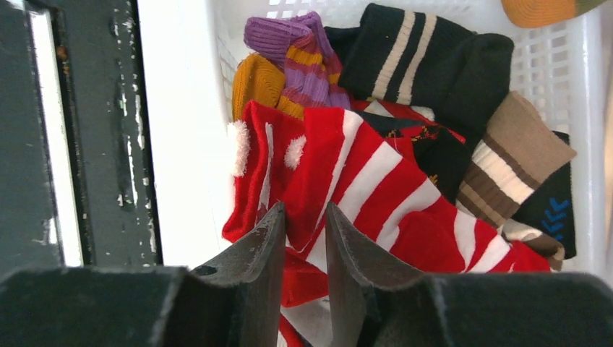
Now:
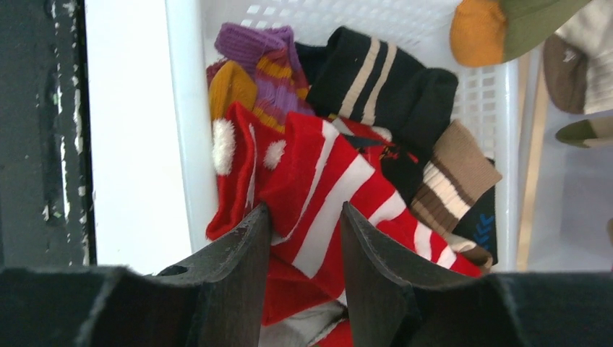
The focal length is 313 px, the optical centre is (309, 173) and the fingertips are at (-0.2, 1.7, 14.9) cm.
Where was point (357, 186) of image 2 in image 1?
[381, 176]
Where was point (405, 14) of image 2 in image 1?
out of view
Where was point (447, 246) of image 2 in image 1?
[497, 236]
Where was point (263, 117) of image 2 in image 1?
[289, 105]
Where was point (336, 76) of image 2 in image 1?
[366, 56]
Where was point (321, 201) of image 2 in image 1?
[340, 195]
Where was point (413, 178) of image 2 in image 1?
[460, 159]
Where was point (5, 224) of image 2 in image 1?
[92, 209]
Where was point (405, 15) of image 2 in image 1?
out of view
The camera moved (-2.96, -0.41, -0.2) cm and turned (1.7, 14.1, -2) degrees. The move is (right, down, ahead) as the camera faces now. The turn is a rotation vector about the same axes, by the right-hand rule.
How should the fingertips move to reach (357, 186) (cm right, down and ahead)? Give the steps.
In image 1: (381, 176)
Lens distortion: small
With the camera's turn undone = (381, 176) rotated by (-1.7, -14.1, 2) degrees = (302, 186)
Parallax in x = 302 - 357 = -55 px
Pixels from centre = 302 - 309 = -7 px
Depth = (focal length * move right - pixels from centre * move ahead) / parallax = (313 * (-2.96) - (-7) * (-0.2)) / (-55) = (-926.48 - 1.4) / (-55) = -927.88 / (-55) = 16.9 cm
Right of the camera = (x - centre x) * depth / focal length = (357 - 309) * 16.9 / 313 = 2.6 cm
Down from the camera = (y - centre y) * depth / focal length = (186 - 173) * 16.9 / 313 = 0.7 cm
From the fingertips = (right, down, depth) - fingertips = (2.6, 0.7, 16.9) - (-0.2, 1.7, 14.9) = (2.8, -1.0, 2.0) cm
Would the fingertips close on that exact spot? no
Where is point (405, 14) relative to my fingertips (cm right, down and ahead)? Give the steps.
In image 1: out of view, so can't triangulate
Estimated depth ~ 22.1 cm
Right of the camera ~ 6.9 cm
Down from the camera ~ -11.4 cm
From the fingertips = (right, down, depth) - fingertips = (6.9, -11.4, 22.1) - (-0.2, 1.7, 14.9) = (7.1, -13.1, 7.2) cm
Would the fingertips close on that exact spot? no
